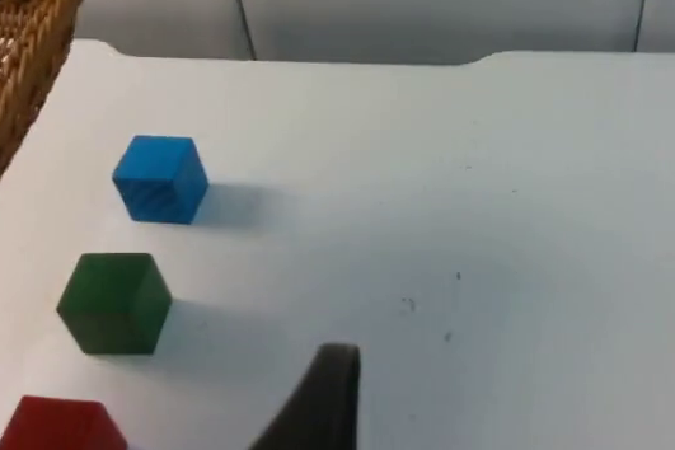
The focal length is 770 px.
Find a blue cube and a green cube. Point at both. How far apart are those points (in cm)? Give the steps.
Blue cube: at (162, 179), depth ≈ 59.2 cm
Green cube: at (115, 301), depth ≈ 50.4 cm
Difference in the image plane ≈ 8.1 cm
Depth difference = 59.2 − 50.4 = 8.8 cm
Total distance = √(difference in the image plane² + depth difference²) = √(8.1² + 8.8²) = 12.0 cm
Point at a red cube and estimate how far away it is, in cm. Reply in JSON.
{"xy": [55, 441], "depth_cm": 43.4}
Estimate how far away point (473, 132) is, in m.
0.683
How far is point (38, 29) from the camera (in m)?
0.409
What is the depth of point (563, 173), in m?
0.636
